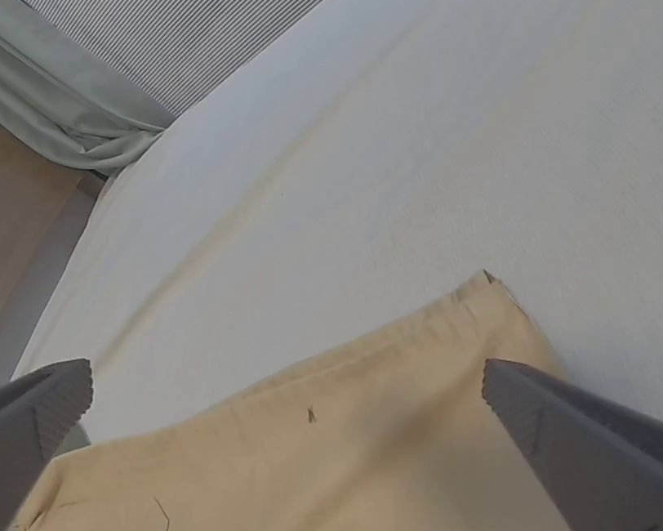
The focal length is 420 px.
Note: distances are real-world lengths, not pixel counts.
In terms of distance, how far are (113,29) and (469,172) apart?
3.656 feet

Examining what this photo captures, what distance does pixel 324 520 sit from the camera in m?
0.222

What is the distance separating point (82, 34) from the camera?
3.095 feet

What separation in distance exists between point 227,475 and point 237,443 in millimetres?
23

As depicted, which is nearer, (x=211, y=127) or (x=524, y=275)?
(x=524, y=275)

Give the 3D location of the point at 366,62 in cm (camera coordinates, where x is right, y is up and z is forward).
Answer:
(4.8, 24.8, 48.5)

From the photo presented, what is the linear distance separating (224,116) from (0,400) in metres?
0.775

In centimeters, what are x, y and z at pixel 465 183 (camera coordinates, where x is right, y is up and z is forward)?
(9.4, 5.4, 28.5)

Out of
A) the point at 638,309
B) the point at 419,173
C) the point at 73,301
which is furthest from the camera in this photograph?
the point at 73,301

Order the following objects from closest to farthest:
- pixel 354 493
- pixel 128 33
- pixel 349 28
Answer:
pixel 354 493, pixel 349 28, pixel 128 33

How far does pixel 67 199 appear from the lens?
1069 millimetres

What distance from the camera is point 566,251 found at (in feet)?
0.705

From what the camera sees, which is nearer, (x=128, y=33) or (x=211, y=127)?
(x=211, y=127)

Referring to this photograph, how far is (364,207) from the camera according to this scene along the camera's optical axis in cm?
34.5

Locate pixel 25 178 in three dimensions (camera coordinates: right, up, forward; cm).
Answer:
(-85.2, 20.2, 98.2)

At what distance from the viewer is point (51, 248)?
100.0 cm

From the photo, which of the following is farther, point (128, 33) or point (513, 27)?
point (128, 33)

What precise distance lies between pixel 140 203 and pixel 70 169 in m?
0.507

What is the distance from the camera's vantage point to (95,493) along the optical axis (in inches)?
11.98

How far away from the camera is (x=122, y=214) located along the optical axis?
0.863m

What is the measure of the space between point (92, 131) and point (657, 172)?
1.219 metres

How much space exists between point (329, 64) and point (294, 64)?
137 millimetres

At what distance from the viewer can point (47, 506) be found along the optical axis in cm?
31.3
